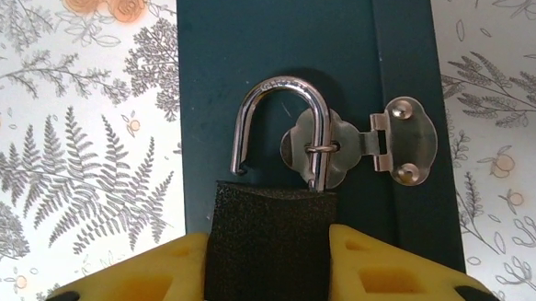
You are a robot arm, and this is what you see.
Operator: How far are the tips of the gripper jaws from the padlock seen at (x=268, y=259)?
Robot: 0.7 cm
